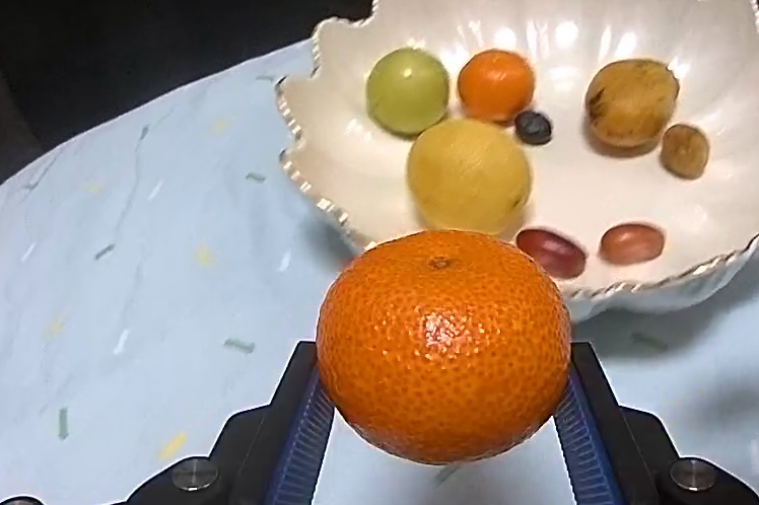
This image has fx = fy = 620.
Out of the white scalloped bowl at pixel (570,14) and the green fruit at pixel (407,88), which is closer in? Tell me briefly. The closer one is the green fruit.
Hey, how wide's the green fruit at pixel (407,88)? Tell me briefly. About 4.6 centimeters, judging by the image.
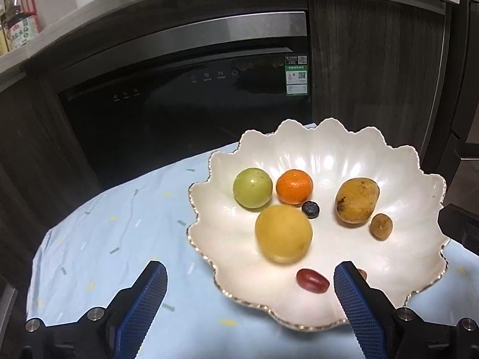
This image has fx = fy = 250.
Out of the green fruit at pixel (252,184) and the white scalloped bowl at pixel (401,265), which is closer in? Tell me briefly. The closer one is the white scalloped bowl.
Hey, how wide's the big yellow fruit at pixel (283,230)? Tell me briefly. About 5.4 centimeters, judging by the image.
